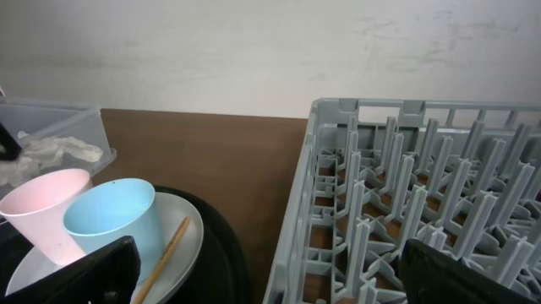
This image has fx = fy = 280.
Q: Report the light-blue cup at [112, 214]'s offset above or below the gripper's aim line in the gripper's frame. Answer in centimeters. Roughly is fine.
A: Go 11 cm down.
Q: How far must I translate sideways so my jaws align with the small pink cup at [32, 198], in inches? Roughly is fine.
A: Something like 10 in to the left.
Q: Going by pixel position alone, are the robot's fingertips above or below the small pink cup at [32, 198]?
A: The robot's fingertips appear below the small pink cup at [32, 198] in the picture.
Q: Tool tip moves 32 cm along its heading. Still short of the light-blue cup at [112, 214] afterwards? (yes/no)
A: No.
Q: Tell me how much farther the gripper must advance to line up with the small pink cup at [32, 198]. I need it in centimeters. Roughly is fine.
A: 16 cm more.
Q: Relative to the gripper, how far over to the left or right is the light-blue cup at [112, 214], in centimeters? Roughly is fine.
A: Close to 16 cm to the left.
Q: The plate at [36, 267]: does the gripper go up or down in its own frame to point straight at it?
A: Move down.
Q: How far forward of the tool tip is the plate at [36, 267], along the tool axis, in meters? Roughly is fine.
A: 0.14 m.
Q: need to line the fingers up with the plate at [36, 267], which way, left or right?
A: Left, that's it.
